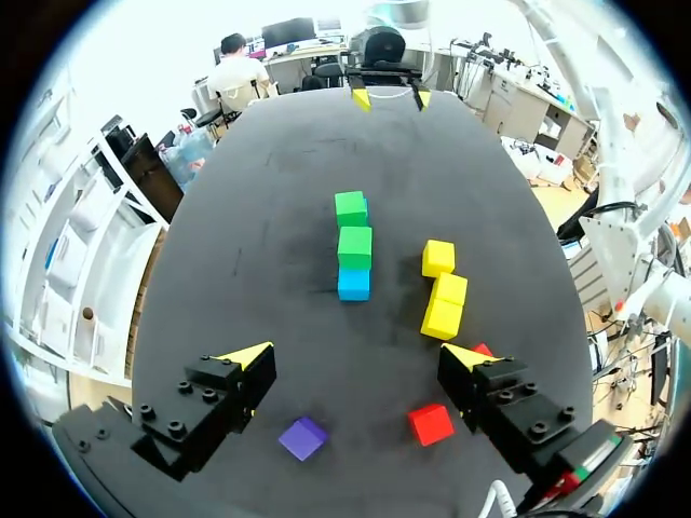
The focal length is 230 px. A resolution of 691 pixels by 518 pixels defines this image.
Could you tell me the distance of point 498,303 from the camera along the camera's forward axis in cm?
23.1

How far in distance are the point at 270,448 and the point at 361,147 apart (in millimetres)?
465

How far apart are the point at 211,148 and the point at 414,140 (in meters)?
1.977

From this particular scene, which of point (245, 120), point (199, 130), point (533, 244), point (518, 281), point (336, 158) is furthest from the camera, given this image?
point (199, 130)

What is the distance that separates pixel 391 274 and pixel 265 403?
19.7cm

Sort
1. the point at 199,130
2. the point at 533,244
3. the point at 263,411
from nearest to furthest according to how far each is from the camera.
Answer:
the point at 263,411 < the point at 533,244 < the point at 199,130

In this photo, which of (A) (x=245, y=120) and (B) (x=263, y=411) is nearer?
(B) (x=263, y=411)

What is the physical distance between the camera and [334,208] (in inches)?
11.99

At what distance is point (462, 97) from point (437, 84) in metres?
0.495

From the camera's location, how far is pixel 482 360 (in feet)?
0.254

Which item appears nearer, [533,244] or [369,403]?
[369,403]

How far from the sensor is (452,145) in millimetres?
385

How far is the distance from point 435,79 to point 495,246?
9.754 feet

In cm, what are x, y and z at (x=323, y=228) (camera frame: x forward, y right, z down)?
(28.9, -4.2, -4.6)

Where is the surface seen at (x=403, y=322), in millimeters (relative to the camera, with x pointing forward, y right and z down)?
(228, 49, 60)

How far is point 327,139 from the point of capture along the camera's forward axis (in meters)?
0.396

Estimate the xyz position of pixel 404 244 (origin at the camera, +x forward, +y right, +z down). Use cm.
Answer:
(27.4, 5.9, -2.4)

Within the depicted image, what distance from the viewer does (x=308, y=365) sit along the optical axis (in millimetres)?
208

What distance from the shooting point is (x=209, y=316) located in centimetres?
23.2

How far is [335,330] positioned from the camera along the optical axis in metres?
0.226

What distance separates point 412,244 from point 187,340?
311 mm

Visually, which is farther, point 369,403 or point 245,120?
point 245,120

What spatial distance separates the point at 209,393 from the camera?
0.183 ft
